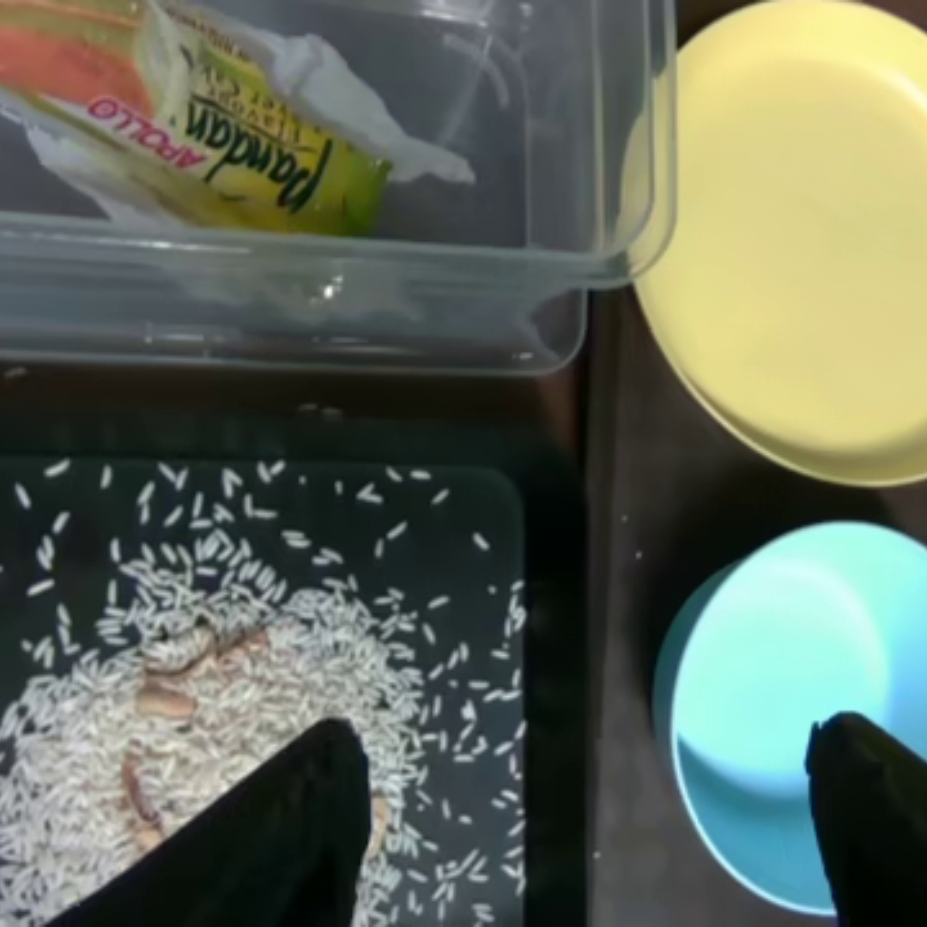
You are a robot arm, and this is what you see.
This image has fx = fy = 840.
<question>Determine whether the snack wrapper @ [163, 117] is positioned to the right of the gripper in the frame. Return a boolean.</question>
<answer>False</answer>
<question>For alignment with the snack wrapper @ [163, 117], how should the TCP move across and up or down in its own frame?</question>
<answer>0.111 m left, 0.058 m up.</answer>
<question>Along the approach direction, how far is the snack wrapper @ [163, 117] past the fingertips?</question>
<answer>0.168 m.</answer>
